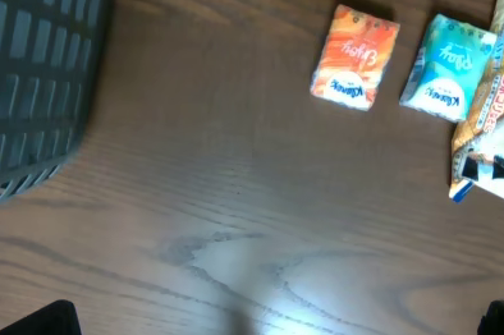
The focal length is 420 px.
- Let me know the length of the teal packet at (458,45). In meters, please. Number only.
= 0.074
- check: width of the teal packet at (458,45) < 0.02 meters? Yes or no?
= No.
